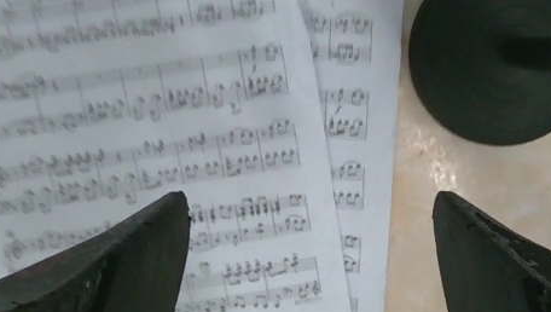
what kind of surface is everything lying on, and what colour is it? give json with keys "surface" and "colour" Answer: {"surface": "smooth, slightly speckled flat surface, like a tabletop", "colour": "beige"}
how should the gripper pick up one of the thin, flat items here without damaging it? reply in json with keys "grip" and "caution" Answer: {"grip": "slide a sheet to the table's edge and pinch it lightly by its border", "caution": "don't crease or tear the paper"}
Compare the surface at 440,225 with the pages at 114,78: which one is closer to the camera? Answer: The surface at 440,225.
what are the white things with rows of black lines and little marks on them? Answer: they're sheets of printed music.
Work out how far the surface at 209,9 is from the camera's viewpoint. [m] Answer: 0.288 m.
How far from the camera would you say the surface at 224,56 is? [m] Answer: 0.293 m.
How far is the pages at 114,78 located from the surface at 209,9? [m] Answer: 0.066 m.
